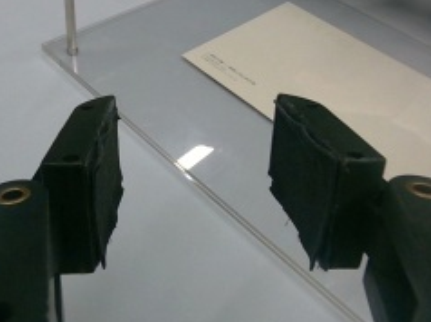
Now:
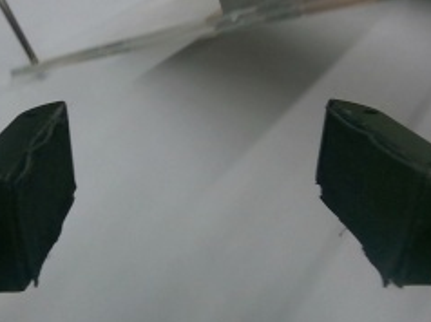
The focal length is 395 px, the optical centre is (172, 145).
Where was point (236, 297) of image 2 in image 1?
[280, 311]
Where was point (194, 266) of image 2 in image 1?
[238, 275]
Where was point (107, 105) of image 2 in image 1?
[143, 95]
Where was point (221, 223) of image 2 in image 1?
[263, 232]
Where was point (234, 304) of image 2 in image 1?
[279, 318]
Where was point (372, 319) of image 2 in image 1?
out of view
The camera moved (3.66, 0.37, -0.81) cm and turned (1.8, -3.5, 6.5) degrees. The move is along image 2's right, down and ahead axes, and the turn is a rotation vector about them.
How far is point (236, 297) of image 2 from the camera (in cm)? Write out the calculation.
Same point in image 1: (280, 311)
Lens distortion: small
With the camera's turn undone = (280, 311) rotated by (-1.8, 3.5, -6.5) degrees = (328, 314)
Shift in x = 328 - 236 = 92 px
Pixels from centre = 328 - 172 = 156 px
Depth = (focal length * move right - pixels from centre * move ahead) / shift = (395 * 3.66 - 156 * (-0.81)) / 92 = (1445.7 - (-126.36)) / 92 = 1572.06 / 92 = 17.1 cm
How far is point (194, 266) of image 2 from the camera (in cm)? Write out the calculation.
Same point in image 1: (238, 275)
Lens distortion: small
With the camera's turn undone = (238, 275) rotated by (-1.8, 3.5, -6.5) degrees = (279, 281)
Shift in x = 279 - 194 = 85 px
Pixels from centre = 279 - 172 = 107 px
Depth = (focal length * move right - pixels from centre * move ahead) / shift = (395 * 3.66 - 107 * (-0.81)) / 85 = (1445.7 - (-86.67)) / 85 = 1532.37 / 85 = 18.0 cm
